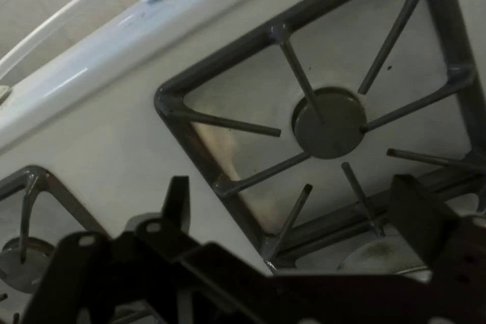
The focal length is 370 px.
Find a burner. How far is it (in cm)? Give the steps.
Position in the image: (329, 139)
Edges: (299, 143), (359, 103)
Size in pixels = sqrt((359 - 299)^2 + (143 - 103)^2) = 72 px
Actual size: about 6.7 cm
Depth = focal length * actual size / size in pixels = 370 * 6.7 / 72 = 34.4 cm
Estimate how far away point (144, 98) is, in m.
0.351
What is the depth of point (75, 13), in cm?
46.8
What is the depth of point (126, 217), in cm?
42.1
